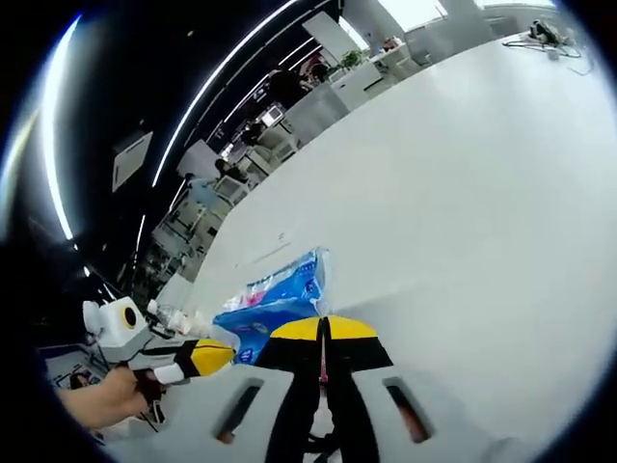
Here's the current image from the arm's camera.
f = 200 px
between the spot at pixel 159,281 and the spot at pixel 338,195 which is further from camera -> the spot at pixel 159,281
between the spot at pixel 430,290 and the spot at pixel 225,131 which is further from camera -> the spot at pixel 225,131
between the spot at pixel 192,217 and the spot at pixel 368,267 which is further from camera -> the spot at pixel 192,217
Is the spot at pixel 183,210 less than 940 cm away from where the picture was taken? Reply YES or NO. -> YES
